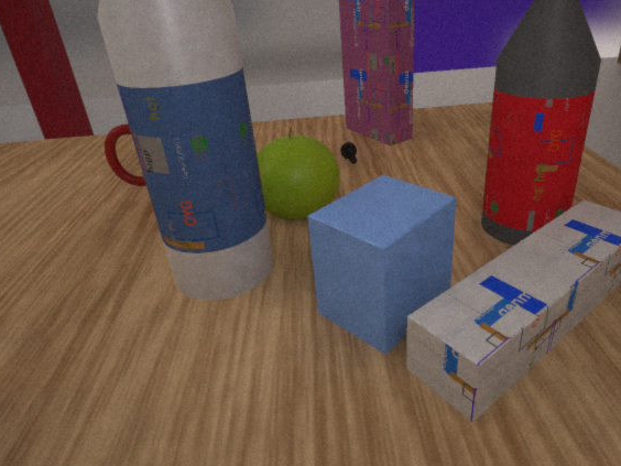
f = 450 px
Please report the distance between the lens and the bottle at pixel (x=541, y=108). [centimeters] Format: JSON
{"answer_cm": 28.9}
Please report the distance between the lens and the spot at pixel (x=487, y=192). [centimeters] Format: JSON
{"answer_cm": 35.4}
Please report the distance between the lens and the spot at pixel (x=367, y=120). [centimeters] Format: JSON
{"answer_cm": 57.5}
